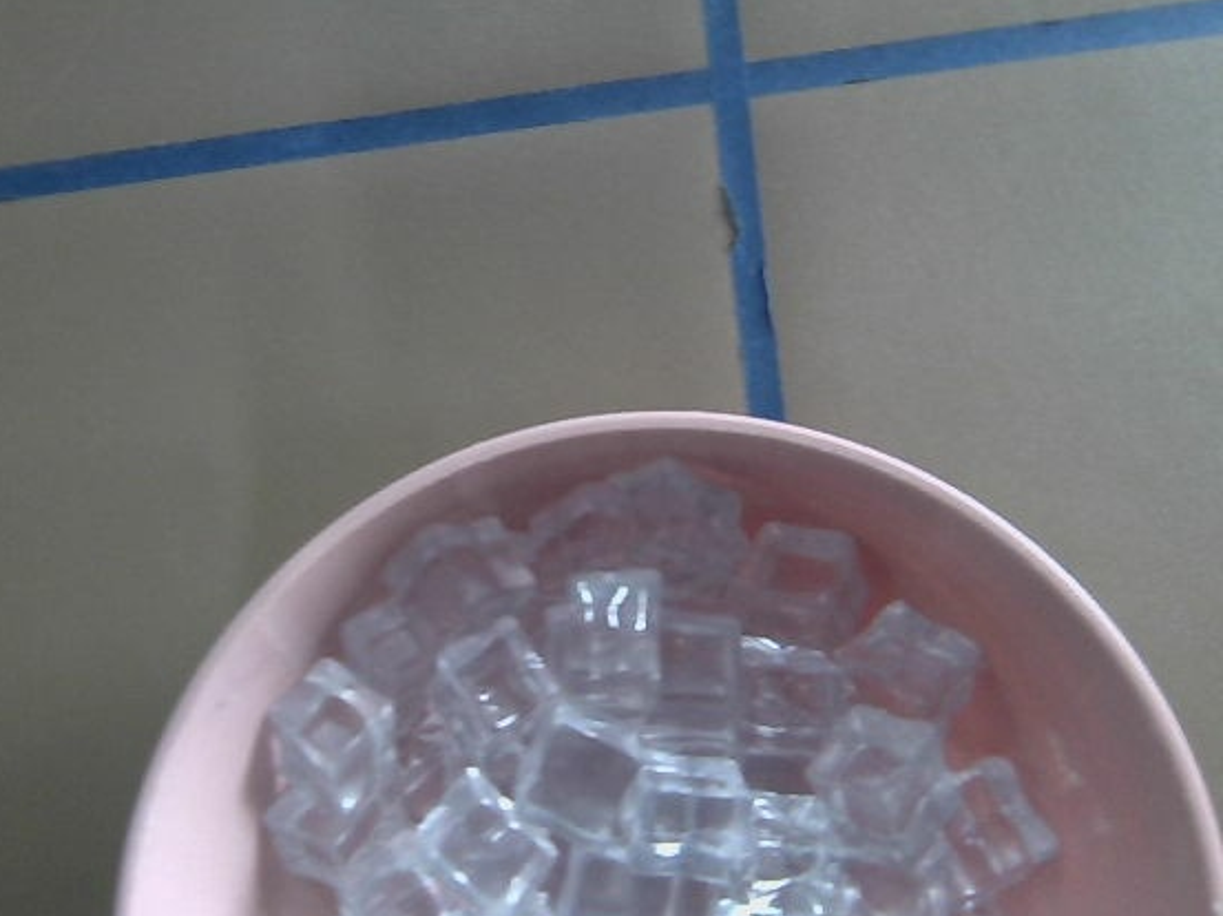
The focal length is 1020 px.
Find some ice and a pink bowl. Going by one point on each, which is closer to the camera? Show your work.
Ice: pixel (929, 664), depth ≈ 23.4 cm
Pink bowl: pixel (1122, 910), depth ≈ 21.1 cm
Comparison: 21.1 < 23.4
Answer: pink bowl
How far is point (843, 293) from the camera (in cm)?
27.5
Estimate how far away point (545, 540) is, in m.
0.24
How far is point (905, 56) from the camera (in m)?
0.28
